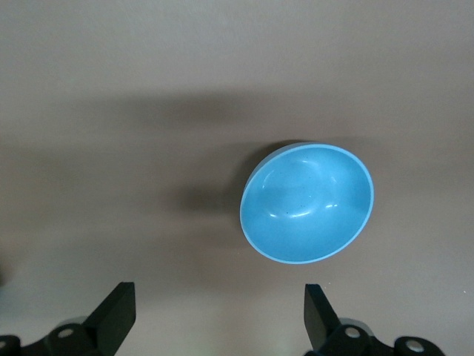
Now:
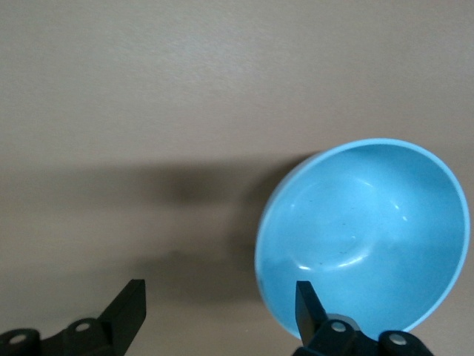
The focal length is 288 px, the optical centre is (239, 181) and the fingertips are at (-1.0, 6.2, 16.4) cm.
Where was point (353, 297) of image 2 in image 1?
[306, 233]
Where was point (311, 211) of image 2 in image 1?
[281, 179]
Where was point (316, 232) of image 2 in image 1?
[284, 192]
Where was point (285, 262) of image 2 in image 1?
[261, 212]
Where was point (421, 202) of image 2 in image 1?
[348, 179]
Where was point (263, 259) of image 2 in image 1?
[244, 211]
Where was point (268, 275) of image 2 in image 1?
[248, 220]
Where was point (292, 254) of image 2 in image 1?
[267, 206]
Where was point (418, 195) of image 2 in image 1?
[347, 175]
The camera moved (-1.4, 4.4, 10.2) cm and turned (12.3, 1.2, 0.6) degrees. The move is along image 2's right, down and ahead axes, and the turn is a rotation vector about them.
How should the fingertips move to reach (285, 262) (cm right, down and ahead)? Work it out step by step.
In image 1: (261, 212)
Lens distortion: small
Corrected for the turn = (261, 212) rotated by (-12.3, -1.2, -0.6) degrees = (257, 277)
Disparity in x = 257 − 285 = -28 px
Pixels from centre = 257 − 239 = 18 px
Depth = (focal length × move right − pixels from centre × move ahead) ÷ disparity = (288 × (-1.4) − 18 × 10.2) ÷ (-28) = (-403.2 − 183.6) ÷ (-28) = -586.8 ÷ (-28) = 21.0 cm
Right of the camera = (x − centre x) × depth ÷ focal length = (285 − 239) × 21.0 ÷ 288 = 3.4 cm
Down from the camera = (y − centre y) × depth ÷ focal length = (262 − 181) × 21.0 ÷ 288 = 5.9 cm
Offset = (right, down, depth) − fingertips = (3.4, 5.9, 21.0) − (-1.0, 6.2, 16.4) = (4.4, -0.3, 4.6) cm
Between the fingers? no
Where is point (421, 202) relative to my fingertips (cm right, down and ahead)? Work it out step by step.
In image 1: (348, 179)
Lens distortion: small
Corrected for the turn = (348, 179) rotated by (-12.3, -1.2, -0.6) degrees = (344, 240)
Disparity in x = 344 − 421 = -77 px
Pixels from centre = 344 − 239 = 105 px
Depth = (focal length × move right − pixels from centre × move ahead) ÷ disparity = (288 × (-1.4) − 105 × 10.2) ÷ (-77) = (-403.2 − 1071) ÷ (-77) = -1474.2 ÷ (-77) = 19.1 cm
Right of the camera = (x − centre x) × depth ÷ focal length = (421 − 239) × 19.1 ÷ 288 = 12.1 cm
Down from the camera = (y − centre y) × depth ÷ focal length = (202 − 181) × 19.1 ÷ 288 = 1.4 cm
Offset = (right, down, depth) − fingertips = (12.1, 1.4, 19.1) − (-1.0, 6.2, 16.4) = (13.1, -4.8, 2.7) cm
Between the fingers? no
